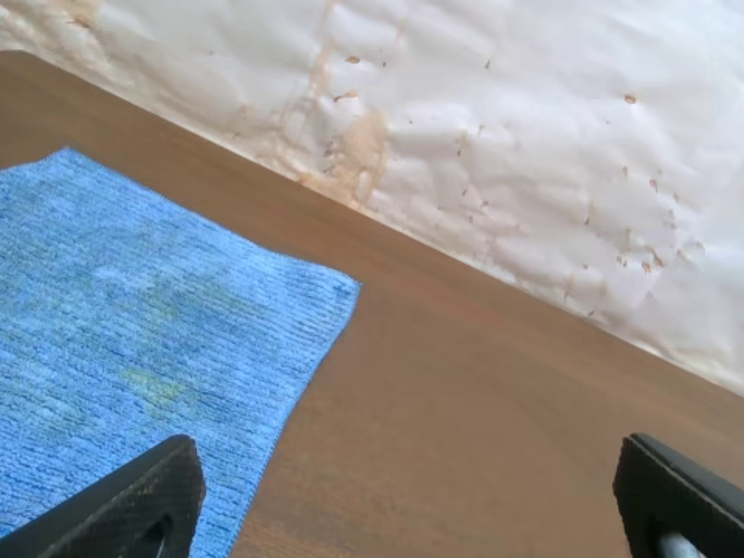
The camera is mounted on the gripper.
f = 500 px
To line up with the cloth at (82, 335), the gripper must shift left.
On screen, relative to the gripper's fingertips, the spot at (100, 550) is lower.
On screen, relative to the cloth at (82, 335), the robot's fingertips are lower.
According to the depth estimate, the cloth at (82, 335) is 12 inches from the camera.
